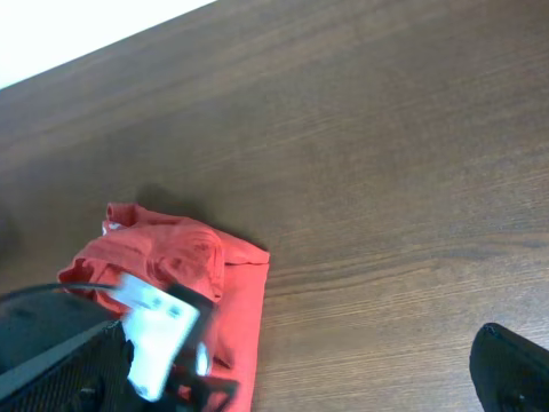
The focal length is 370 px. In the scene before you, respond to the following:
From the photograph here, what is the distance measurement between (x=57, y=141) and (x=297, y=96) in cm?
36.8

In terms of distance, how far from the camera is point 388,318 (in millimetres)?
361

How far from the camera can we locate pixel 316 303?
1.272ft

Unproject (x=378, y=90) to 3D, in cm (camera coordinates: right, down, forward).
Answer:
(11.9, -13.2, 41.8)

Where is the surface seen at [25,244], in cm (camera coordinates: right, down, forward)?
(-34.7, 5.4, 54.0)

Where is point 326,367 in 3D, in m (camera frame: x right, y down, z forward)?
(0.053, 0.163, 0.370)

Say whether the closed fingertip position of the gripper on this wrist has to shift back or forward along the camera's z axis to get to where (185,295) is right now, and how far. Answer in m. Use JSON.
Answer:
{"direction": "forward", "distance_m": 0.183}

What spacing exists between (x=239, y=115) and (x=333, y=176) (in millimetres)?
149

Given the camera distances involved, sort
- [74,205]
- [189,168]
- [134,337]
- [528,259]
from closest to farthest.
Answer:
[134,337], [528,259], [189,168], [74,205]

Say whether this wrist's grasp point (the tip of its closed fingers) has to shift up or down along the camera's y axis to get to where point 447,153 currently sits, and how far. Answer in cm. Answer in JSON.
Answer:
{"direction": "up", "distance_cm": 8.9}

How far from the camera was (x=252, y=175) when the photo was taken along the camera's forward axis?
0.447 metres

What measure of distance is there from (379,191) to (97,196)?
37.2 centimetres

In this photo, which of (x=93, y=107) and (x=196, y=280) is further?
(x=93, y=107)

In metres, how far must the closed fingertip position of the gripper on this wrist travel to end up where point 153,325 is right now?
0.199

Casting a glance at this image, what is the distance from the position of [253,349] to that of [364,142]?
252mm

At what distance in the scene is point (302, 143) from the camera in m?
0.434

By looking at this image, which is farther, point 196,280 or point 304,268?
point 304,268

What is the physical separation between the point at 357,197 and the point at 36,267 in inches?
17.42

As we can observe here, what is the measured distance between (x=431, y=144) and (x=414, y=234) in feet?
0.322

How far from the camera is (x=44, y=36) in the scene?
54.1cm

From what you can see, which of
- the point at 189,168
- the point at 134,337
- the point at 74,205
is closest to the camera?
the point at 134,337

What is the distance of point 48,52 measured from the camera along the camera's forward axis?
0.569m

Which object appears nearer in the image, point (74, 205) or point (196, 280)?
point (196, 280)

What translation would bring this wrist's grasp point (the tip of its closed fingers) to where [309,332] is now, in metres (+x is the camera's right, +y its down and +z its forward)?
(0.030, 0.096, 0.289)

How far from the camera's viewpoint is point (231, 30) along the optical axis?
0.507 metres

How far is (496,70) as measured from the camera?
0.378m

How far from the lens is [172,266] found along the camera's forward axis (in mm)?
369
